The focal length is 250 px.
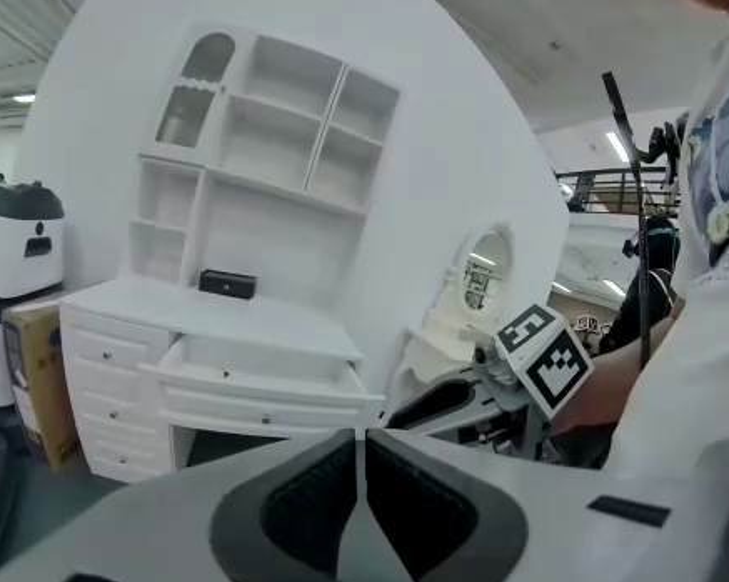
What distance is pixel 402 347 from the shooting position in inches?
56.49

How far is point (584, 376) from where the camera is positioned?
177 mm

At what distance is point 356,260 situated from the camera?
1.039 meters

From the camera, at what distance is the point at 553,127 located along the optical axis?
139.78 inches

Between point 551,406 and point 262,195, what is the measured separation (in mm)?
1200

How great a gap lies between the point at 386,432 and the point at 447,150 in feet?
4.893

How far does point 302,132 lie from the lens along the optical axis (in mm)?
1006

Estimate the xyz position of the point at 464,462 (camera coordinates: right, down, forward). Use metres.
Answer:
(0.034, 0.058, 0.071)

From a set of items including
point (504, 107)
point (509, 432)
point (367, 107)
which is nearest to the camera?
point (509, 432)

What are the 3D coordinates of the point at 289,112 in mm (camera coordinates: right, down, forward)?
(-288, -695, 850)

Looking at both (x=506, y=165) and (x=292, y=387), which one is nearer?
(x=292, y=387)

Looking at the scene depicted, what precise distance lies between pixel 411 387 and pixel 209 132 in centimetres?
155.9

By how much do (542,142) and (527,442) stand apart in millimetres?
5743

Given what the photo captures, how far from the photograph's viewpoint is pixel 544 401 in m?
0.177

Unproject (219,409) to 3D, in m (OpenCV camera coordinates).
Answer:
(-0.309, 0.248, 0.458)

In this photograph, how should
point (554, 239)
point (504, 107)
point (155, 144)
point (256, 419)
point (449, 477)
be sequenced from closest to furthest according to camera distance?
point (449, 477)
point (256, 419)
point (155, 144)
point (504, 107)
point (554, 239)

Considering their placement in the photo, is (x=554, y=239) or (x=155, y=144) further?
(x=554, y=239)

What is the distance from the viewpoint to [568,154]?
137.13 inches

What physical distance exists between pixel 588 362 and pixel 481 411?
0.360ft

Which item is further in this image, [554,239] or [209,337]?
[554,239]

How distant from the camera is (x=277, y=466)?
2.67 inches

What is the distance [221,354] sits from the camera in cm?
65.0

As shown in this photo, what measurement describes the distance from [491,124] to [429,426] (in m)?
1.766
